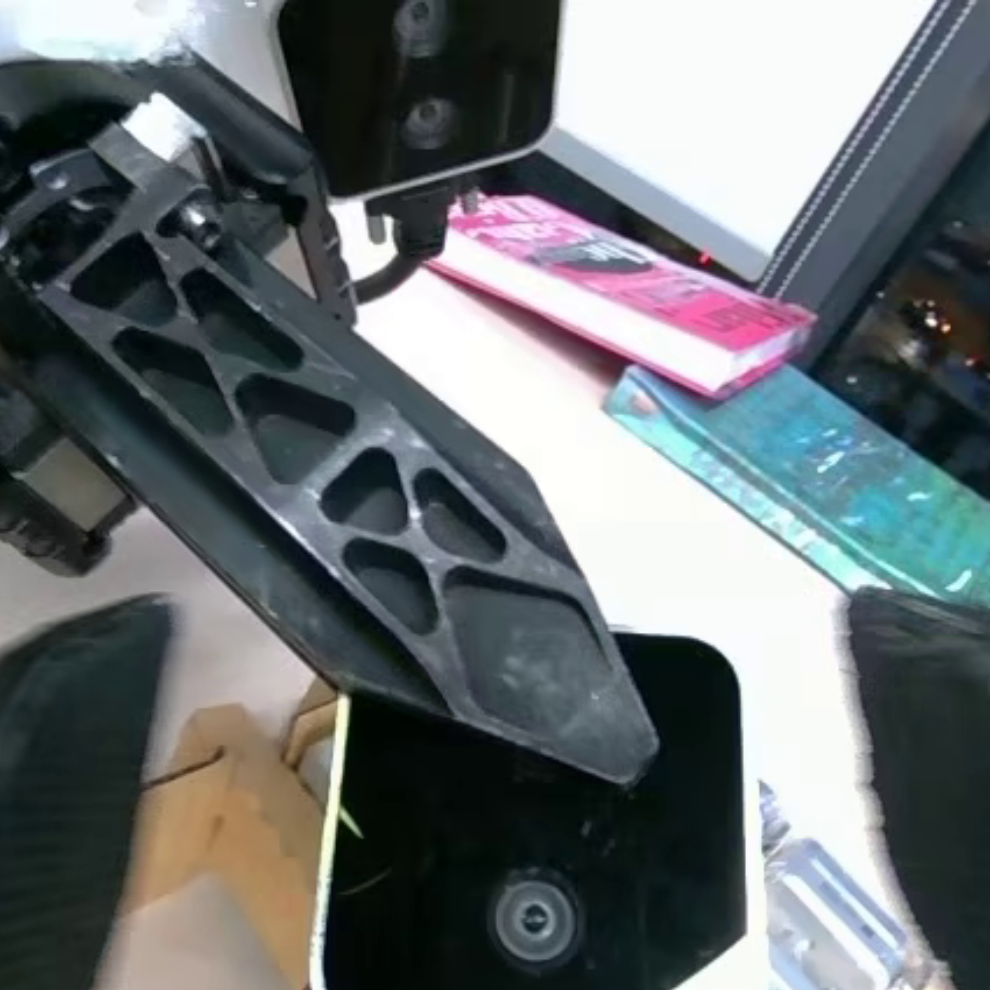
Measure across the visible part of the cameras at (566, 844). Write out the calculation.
Physical size ≈ 4.5 cm
Endpoints: (326, 822), (758, 863)
Size in pixels = √((758 - 326)² + (863 - 822)²) = 434 px
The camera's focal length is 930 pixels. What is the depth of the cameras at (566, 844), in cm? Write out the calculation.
Distance = focal length · physical size / size in pixels = 930 · 4.5 / 434 = 9.6 cm
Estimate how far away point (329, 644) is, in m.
0.091
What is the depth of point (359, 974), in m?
0.095
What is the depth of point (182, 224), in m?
0.102
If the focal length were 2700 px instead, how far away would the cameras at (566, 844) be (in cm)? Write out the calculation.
Distance = focal length · physical size / size in pixels = 2700 · 4.5 / 434 = 28.0 cm
